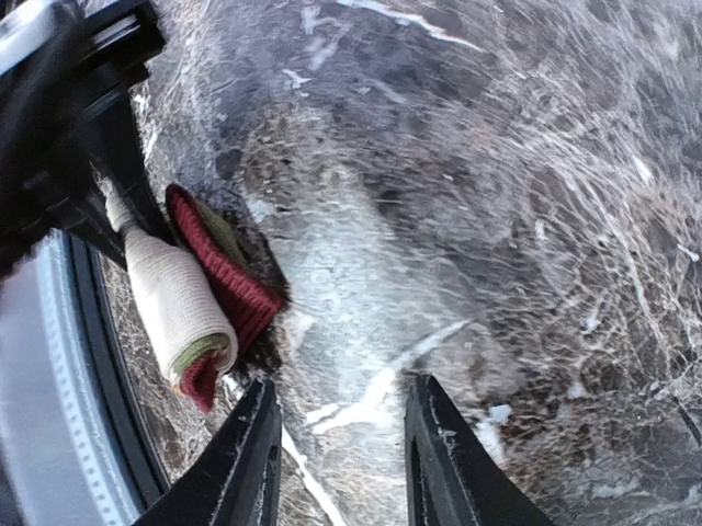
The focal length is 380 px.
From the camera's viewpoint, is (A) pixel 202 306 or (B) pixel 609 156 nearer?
(B) pixel 609 156

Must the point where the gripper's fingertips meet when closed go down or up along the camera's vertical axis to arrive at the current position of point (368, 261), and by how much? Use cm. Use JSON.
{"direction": "up", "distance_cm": 3.1}

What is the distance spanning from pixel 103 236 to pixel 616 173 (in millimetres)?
181

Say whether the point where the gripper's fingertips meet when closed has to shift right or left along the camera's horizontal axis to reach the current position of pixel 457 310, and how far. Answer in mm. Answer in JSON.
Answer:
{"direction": "right", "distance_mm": 36}

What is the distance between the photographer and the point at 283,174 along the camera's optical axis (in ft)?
0.497

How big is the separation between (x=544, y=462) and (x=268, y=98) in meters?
0.182

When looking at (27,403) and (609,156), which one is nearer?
(609,156)

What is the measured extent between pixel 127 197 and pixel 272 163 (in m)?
0.062

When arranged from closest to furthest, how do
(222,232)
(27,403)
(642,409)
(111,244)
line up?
1. (642,409)
2. (111,244)
3. (222,232)
4. (27,403)

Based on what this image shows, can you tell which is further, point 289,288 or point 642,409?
point 289,288

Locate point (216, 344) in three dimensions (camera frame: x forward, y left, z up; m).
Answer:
(0.127, 0.044, -0.029)

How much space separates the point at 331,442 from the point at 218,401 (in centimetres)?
5.9

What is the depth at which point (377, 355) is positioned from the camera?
12.4 centimetres

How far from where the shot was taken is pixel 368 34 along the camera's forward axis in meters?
0.139

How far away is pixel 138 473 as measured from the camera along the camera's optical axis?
0.617 feet

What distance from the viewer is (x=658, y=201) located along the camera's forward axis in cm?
8.5

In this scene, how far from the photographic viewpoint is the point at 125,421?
0.644 feet

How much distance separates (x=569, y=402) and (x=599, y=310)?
0.095 feet

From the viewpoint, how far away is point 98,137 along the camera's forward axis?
0.340 feet

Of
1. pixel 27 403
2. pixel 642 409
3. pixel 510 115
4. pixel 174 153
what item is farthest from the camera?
pixel 27 403

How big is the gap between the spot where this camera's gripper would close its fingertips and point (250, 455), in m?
0.029

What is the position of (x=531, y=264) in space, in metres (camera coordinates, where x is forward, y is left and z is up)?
(0.104, -0.058, 0.000)

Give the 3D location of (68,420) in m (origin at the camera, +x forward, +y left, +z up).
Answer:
(0.235, 0.223, -0.128)

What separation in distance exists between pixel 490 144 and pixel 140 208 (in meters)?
0.130

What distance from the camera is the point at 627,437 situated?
0.270 ft

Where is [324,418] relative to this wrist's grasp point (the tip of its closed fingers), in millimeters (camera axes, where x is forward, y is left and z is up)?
(51, 7, -27)

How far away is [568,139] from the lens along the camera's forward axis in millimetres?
100
